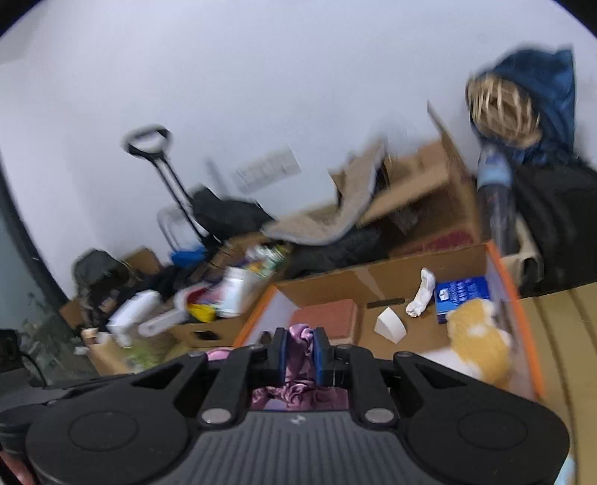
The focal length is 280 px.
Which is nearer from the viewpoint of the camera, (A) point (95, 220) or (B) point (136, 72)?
(B) point (136, 72)

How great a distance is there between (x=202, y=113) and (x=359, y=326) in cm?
92.4

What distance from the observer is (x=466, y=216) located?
16.15 inches

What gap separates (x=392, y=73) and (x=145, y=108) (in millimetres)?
967

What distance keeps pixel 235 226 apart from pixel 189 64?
65.7 cm

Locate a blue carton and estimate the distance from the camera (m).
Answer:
(461,295), 0.303 m

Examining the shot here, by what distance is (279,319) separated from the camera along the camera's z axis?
0.420 meters

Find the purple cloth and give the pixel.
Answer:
[300, 336]

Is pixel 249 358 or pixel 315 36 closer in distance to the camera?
pixel 249 358

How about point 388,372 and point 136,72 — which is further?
point 136,72

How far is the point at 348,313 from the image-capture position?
0.369 metres

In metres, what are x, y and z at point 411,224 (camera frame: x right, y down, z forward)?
(0.203, -0.081, 0.472)

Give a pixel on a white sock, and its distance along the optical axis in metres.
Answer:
[424, 295], 0.337 metres

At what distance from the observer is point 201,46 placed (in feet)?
2.289

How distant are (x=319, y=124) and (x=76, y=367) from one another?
196.4 centimetres

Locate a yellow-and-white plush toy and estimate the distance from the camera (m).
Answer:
[481, 336], 0.211 m

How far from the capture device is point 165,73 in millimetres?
786

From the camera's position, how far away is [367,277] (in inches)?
15.10

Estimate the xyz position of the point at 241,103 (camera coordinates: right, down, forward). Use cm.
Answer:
(-19.5, -56.2, 80.5)

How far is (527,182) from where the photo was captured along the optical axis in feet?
1.076

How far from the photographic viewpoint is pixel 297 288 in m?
0.434
